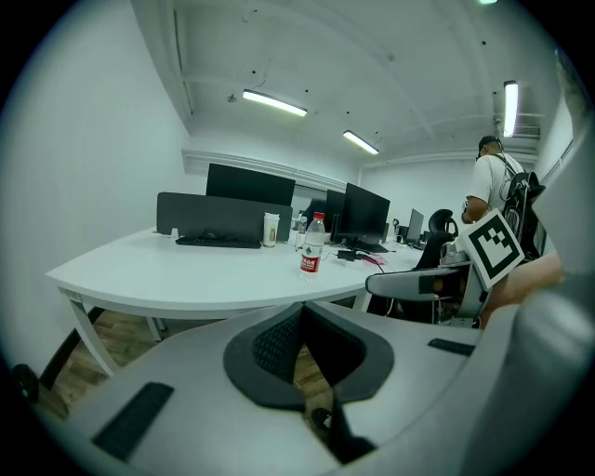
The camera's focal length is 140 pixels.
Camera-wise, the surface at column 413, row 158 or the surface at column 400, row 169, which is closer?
the surface at column 413, row 158

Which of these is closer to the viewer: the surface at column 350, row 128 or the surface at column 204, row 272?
the surface at column 204, row 272

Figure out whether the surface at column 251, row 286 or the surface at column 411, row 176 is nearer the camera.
the surface at column 251, row 286

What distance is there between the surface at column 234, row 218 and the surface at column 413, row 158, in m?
about 4.69 m

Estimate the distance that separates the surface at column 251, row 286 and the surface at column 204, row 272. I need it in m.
about 0.17 m

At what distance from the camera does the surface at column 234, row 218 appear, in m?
about 0.77 m

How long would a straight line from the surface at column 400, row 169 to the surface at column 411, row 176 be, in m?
about 0.43 m

